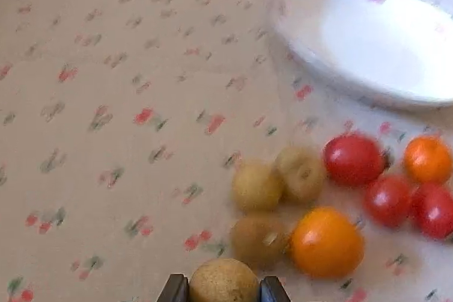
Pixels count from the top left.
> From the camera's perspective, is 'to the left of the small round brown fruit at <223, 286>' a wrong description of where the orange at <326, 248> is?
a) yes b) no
a) yes
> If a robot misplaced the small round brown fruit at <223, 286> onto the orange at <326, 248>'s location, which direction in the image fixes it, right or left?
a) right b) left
b) left
